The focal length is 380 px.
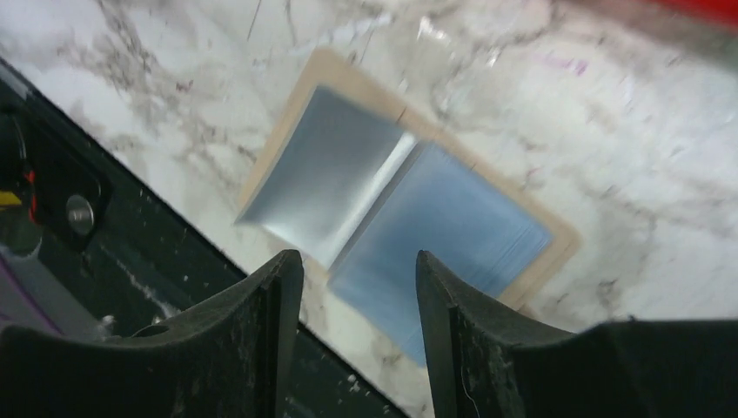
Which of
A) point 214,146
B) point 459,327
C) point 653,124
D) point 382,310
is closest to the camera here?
point 459,327

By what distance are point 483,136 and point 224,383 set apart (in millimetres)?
148

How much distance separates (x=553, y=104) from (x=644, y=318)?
0.335 feet

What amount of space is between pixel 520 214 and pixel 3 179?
0.367 meters

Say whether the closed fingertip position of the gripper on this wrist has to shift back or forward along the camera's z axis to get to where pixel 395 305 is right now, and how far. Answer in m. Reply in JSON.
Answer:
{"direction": "forward", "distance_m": 0.044}

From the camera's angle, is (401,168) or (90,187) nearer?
(401,168)

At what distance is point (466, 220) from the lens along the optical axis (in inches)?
6.99

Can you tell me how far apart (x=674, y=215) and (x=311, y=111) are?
6.21 inches

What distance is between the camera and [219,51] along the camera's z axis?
22.0 cm

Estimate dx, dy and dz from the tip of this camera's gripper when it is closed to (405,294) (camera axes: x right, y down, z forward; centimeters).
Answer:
(2.3, 2.3, 4.2)

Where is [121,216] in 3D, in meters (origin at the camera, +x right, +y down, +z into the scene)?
(-0.184, 0.004, 0.275)

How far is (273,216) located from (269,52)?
0.298ft

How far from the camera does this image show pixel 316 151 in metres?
0.183

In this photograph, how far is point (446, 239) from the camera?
0.180 metres

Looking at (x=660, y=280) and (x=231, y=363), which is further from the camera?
(x=660, y=280)

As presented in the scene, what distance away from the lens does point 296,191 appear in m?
0.199

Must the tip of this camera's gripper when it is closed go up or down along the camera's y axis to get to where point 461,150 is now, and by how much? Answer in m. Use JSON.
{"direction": "up", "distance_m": 0.048}

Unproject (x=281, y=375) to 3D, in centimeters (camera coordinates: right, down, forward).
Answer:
(-2.7, 5.0, 11.4)

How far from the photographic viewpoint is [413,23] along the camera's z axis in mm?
179

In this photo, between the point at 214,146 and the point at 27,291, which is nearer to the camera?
the point at 214,146

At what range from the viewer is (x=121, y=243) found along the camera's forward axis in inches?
10.98

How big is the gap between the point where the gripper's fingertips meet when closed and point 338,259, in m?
0.061

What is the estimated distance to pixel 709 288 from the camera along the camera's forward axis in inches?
6.06

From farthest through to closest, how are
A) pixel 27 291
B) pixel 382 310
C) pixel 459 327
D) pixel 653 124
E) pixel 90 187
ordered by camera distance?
pixel 27 291 > pixel 90 187 > pixel 382 310 > pixel 653 124 > pixel 459 327

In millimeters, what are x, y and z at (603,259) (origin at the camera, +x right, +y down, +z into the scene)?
(103, 21, 166)

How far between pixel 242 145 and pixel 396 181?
0.330 feet

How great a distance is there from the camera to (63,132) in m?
0.283
